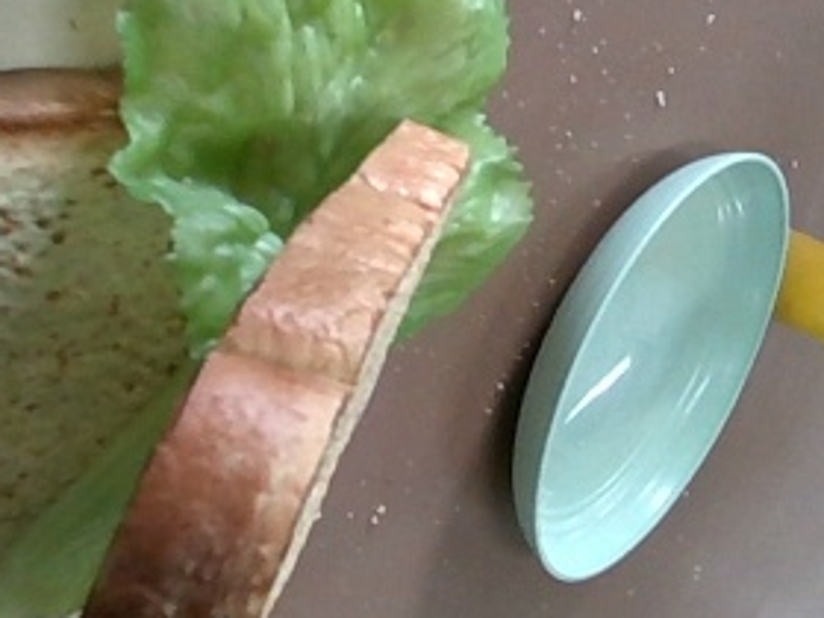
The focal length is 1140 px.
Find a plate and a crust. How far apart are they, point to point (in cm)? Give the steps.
Plate: at (654, 336), depth: about 52.5 cm
Crust: at (222, 513), depth: about 13.5 cm
Gap across the image: about 12.3 cm
Depth gap = 52.5 - 13.5 = 39.0 cm
Distance = sqrt(gap across the image^2 + depth gap^2) = sqrt(12.3^2 + 39.0^2) = 40.9 cm
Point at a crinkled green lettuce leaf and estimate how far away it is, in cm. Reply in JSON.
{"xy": [301, 27], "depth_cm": 22.8}
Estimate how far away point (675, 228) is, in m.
0.484
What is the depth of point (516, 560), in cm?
51.5
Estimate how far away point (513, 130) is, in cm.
37.7
